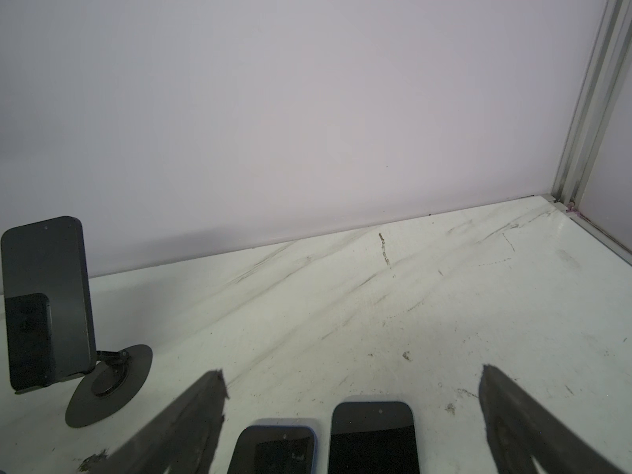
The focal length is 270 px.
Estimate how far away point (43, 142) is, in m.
0.382
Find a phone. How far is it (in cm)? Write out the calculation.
Location: (371, 446)
Edges: (330, 437), (415, 437)
Apparent size = 415 - 330 = 85 px
Actual size ≈ 6.8 cm
Depth = focal length × actual size / apparent size = 270 × 6.8 / 85 = 21.6 cm
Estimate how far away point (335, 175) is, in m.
0.436
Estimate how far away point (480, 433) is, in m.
0.215
